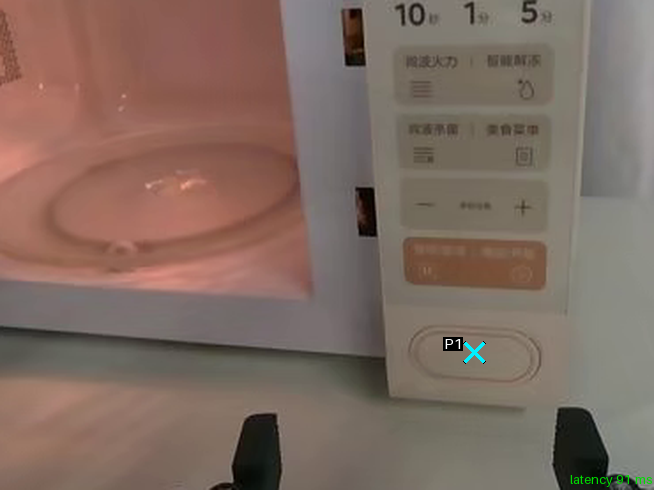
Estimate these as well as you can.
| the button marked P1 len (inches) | 2 |
